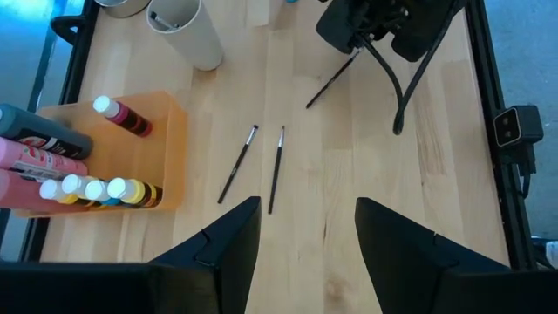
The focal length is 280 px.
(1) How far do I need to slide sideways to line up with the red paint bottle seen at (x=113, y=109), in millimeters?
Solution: Roughly 262mm to the left for the red paint bottle seen at (x=113, y=109).
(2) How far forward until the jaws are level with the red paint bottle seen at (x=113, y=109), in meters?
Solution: About 0.322m along the axis.
